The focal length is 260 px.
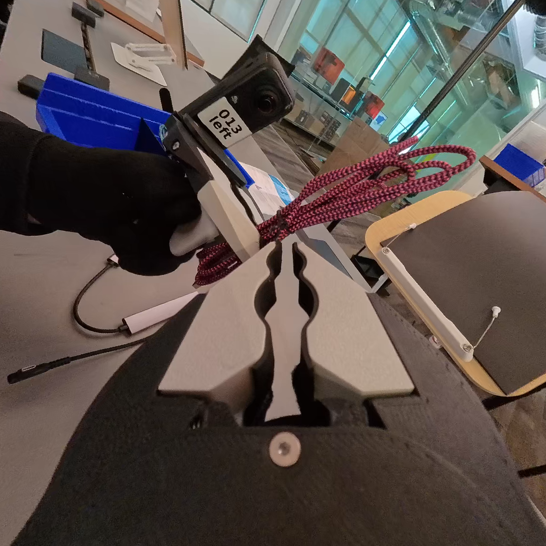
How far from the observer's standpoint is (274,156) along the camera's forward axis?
349.6 centimetres

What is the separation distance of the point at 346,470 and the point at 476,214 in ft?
1.92

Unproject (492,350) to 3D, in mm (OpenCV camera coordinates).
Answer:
(317, 110, 356)

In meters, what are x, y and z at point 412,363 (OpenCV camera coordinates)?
(0.038, 0.024, 0.068)

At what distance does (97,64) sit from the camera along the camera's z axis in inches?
32.33

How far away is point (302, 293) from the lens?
109 millimetres

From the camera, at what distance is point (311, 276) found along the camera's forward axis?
10.3 cm

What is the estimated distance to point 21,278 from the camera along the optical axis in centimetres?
30.0

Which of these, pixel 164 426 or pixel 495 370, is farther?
pixel 495 370

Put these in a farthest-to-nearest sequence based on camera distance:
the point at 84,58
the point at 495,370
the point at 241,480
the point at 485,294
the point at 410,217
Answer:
the point at 84,58
the point at 410,217
the point at 485,294
the point at 495,370
the point at 241,480

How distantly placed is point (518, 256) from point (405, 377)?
1.732 feet

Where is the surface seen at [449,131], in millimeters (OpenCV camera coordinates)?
(3060, -2434, 4241)

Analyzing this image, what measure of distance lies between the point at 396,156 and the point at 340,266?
60.1 centimetres

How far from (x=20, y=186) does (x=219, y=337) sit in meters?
0.23

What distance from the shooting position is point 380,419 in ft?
0.19

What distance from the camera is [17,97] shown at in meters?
0.51

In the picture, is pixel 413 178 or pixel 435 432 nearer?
pixel 435 432

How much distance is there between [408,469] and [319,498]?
17mm

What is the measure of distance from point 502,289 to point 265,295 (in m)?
0.47

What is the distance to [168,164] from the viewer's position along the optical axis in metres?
0.21

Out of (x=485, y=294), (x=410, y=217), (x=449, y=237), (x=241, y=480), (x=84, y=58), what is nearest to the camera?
(x=241, y=480)

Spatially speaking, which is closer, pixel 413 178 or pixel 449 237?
pixel 413 178

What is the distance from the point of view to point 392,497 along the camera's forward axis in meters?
0.04
